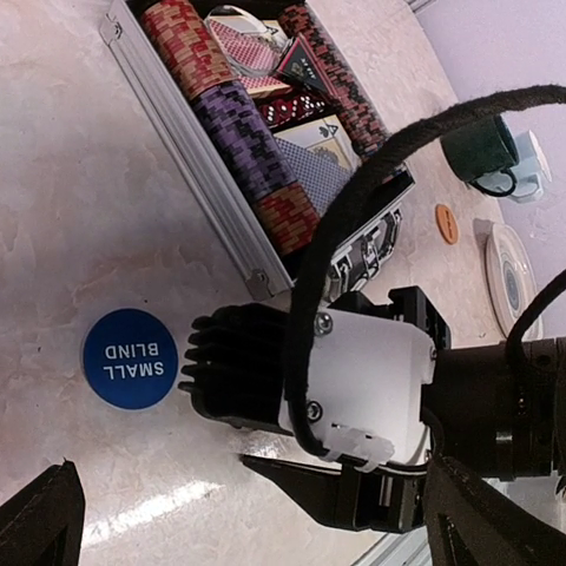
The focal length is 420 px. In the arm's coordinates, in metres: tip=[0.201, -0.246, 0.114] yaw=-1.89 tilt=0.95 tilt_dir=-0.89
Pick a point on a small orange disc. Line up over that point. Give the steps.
Small orange disc: pixel (446, 218)
Spot straight below the gripper: (110, 450)
Gap right in the image ≈ 0.364 m
Gap up in the image ≈ 0.220 m
Image right, in the arm's axes = (cos(yaw), sin(yaw)) = (cos(-1.89), sin(-1.89)) = (-0.314, -0.949)
Image up, in the arm's axes = (-sin(yaw), cos(yaw)) = (0.949, -0.314)
Move = gap right · image right + gap up · image up = 0.364 · (-0.314, -0.949) + 0.220 · (0.949, -0.314) = (0.094, -0.415) m
Goal = tip + move = (0.201, -0.246) + (0.094, -0.415) = (0.295, -0.661) m
Length of the move = √(0.094² + (-0.415)²) = 0.426 m
Lined up before moving (within 0.02 m)? 0.426 ≥ 0.02, so no
